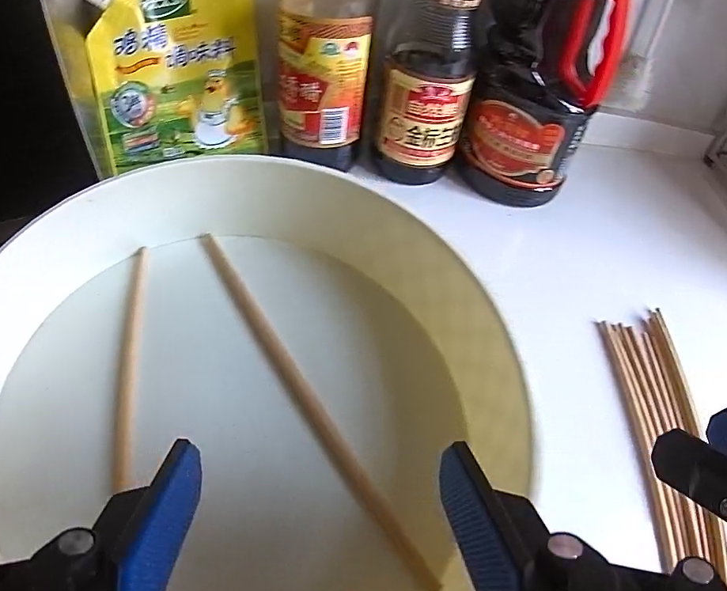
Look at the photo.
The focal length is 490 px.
Which of the two, the glossy white counter at 600,240 or the round white plate at 489,350, is further from the camera?
(A) the glossy white counter
(B) the round white plate
(A)
So how far away from us is the spot at pixel 502,437 in this picture?
(A) 206 mm
(B) 361 mm
(A)
Does the camera see the spot at pixel 158,286 from a shorter distance than the spot at pixel 340,456?
(A) Yes
(B) No
(B)
What's farther from the viewpoint: the spot at pixel 75,440 or the spot at pixel 98,66?
(A) the spot at pixel 75,440
(B) the spot at pixel 98,66
(B)
Could you estimate how far the spot at pixel 552,85 is from the camera?
(A) 1423 mm
(B) 3101 mm
(C) 300 mm
(D) 653 mm
(C)
What is the depth value of the spot at pixel 176,316?
(A) 259 mm
(B) 146 mm
(A)
Distance of the spot at pixel 552,85 relative to the spot at pixel 340,456?
(A) 156 mm
(B) 278 mm
(B)
